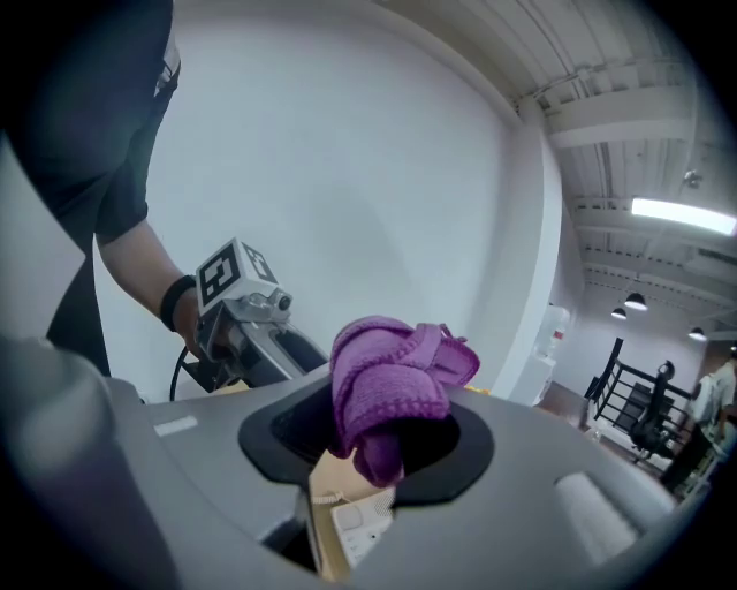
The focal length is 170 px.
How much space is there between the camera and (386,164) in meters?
0.59

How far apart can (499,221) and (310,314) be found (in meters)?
1.23

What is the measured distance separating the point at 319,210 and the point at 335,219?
0.212ft

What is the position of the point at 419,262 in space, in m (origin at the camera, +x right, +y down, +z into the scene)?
(0.228, -0.133, 0.763)

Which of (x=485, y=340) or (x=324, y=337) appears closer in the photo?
(x=324, y=337)

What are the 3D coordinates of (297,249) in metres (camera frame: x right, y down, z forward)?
(-0.244, -0.143, 0.559)

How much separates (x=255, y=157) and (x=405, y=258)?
67.5cm

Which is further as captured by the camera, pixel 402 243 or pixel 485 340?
pixel 485 340

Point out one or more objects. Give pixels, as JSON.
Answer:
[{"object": "bunched purple cloth", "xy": [387, 386]}]

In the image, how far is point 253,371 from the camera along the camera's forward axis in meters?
0.12

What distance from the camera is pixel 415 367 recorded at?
3.19 inches

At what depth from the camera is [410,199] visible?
0.67m

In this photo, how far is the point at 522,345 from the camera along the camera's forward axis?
92.0 cm

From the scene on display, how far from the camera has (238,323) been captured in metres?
0.12

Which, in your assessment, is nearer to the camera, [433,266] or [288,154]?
[288,154]

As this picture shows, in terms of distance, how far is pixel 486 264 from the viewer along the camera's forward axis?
37.73 inches

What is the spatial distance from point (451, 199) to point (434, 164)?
7.55 inches

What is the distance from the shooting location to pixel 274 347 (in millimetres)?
134
